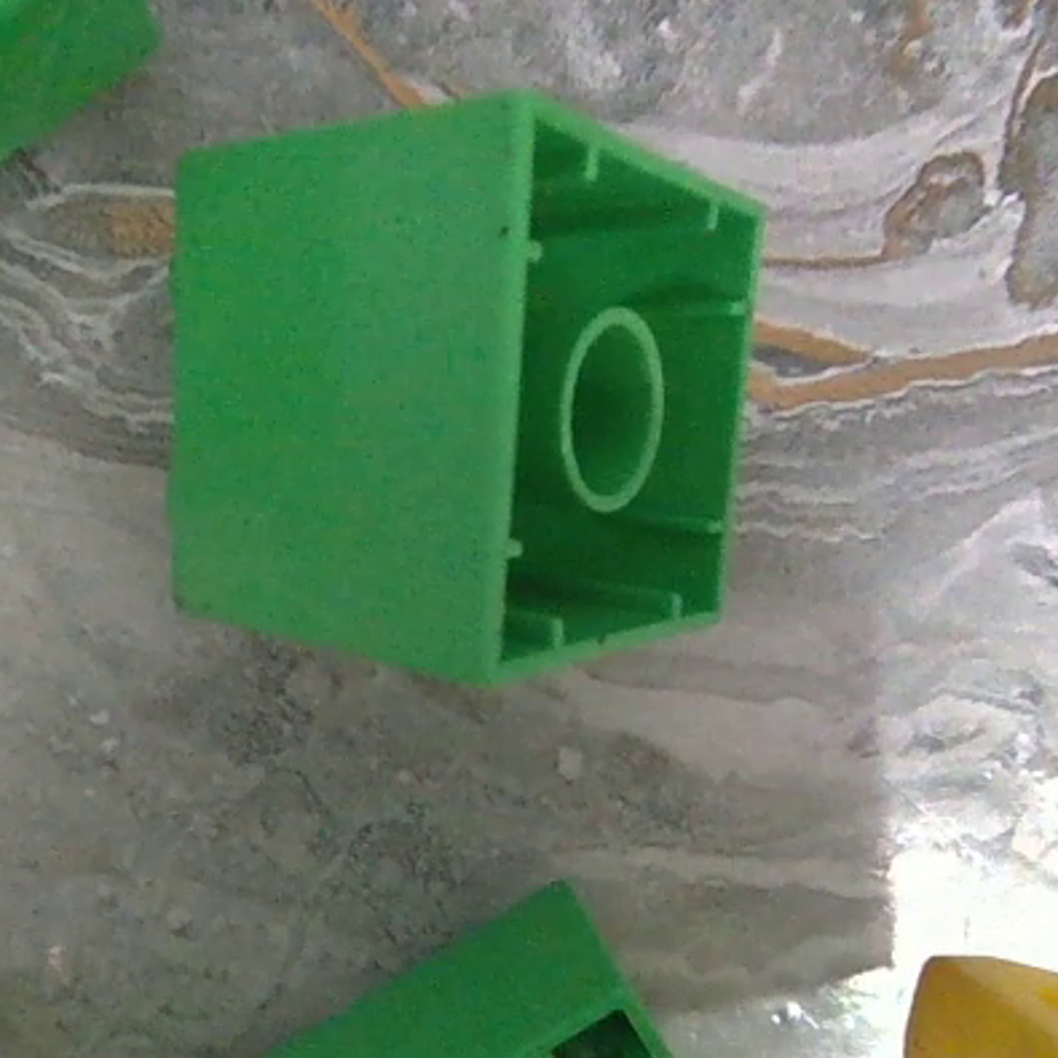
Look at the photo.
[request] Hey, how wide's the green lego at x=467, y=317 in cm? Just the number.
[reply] 4.1
